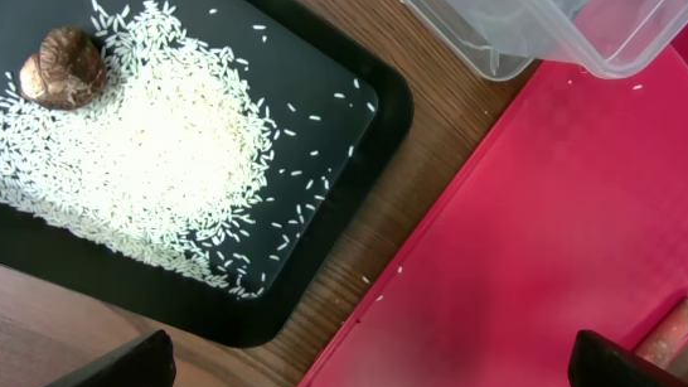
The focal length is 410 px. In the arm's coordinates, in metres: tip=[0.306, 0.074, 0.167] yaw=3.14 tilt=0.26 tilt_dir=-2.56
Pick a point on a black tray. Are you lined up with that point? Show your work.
Black tray: at (14, 238)
Where the gripper would land: (313, 174)
Gap right in the image ≈ -0.165 m
Gap up in the image ≈ -0.024 m
Image right, in the arm's axes = (cos(yaw), sin(yaw)) = (cos(3.14), sin(3.14)) = (-1.000, 0.002)
Image up, in the arm's axes = (-sin(yaw), cos(yaw)) = (-0.002, -1.000)
Move = gap right × image right + gap up × image up = -0.165 × (-1.000, 0.002) + (-0.024) × (-0.002, -1.000) = (0.165, 0.024) m
Goal = tip + move = (0.306, 0.074) + (0.165, 0.024) = (0.471, 0.098) m
Distance to move = √(0.165² + 0.024²) = 0.167 m
Lined up (within 0.02 m)? 0.167 ≥ 0.02, so no
